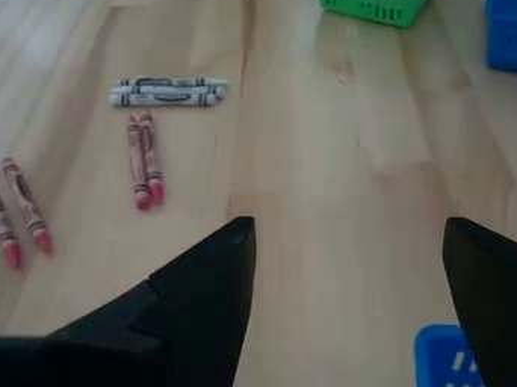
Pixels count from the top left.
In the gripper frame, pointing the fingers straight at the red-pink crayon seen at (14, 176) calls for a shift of 211 mm to the left and 67 mm down.
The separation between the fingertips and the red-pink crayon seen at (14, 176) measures 301 mm.
